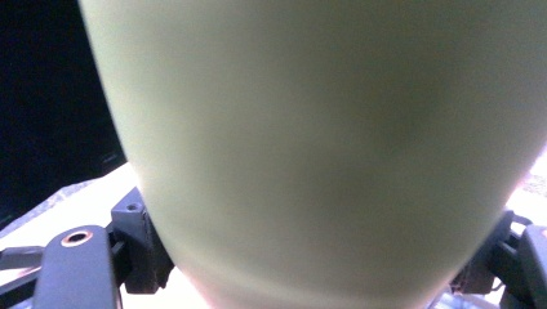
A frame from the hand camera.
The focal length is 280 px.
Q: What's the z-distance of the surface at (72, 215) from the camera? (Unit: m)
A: 0.387 m.
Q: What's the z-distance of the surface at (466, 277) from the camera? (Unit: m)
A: 0.075 m.
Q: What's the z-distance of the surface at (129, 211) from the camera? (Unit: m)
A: 0.070 m.
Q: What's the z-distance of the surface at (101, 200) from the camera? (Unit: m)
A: 0.402 m.
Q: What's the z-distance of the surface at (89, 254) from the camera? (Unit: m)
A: 0.061 m.
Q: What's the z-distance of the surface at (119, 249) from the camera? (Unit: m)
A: 0.070 m.
